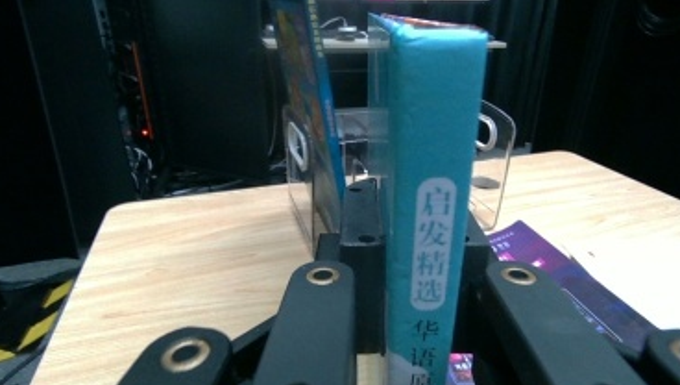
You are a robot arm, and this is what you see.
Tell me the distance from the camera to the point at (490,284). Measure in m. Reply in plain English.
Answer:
Somewhere near 0.07 m.
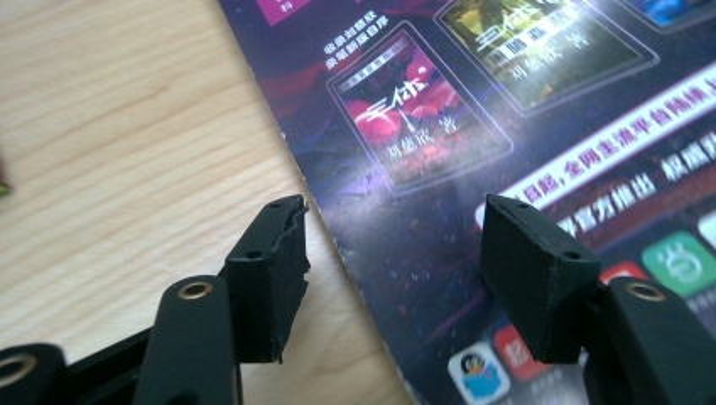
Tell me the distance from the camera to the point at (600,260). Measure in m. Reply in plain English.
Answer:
Somewhere near 0.06 m.
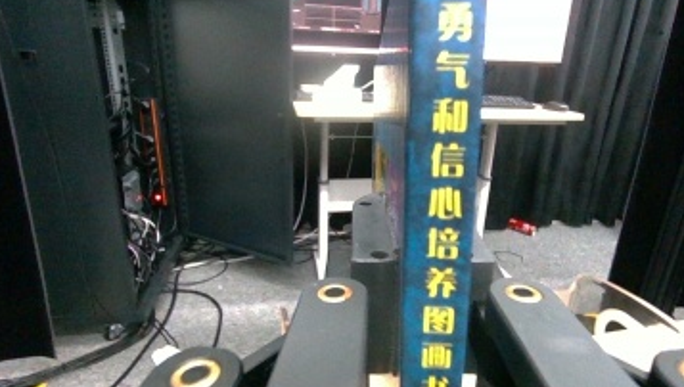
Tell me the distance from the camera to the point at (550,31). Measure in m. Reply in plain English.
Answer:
Somewhere near 1.61 m.
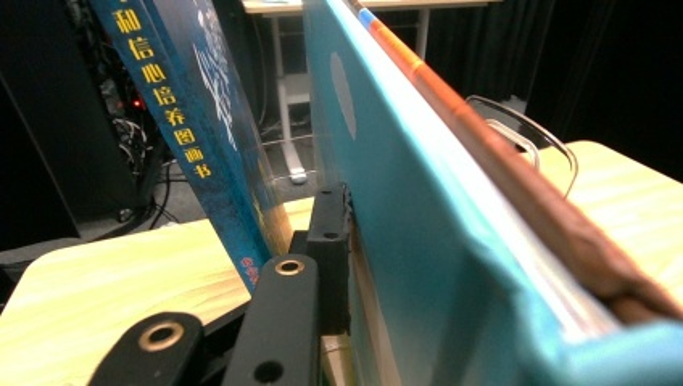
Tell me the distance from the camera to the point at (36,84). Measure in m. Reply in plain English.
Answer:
Somewhere near 1.07 m.
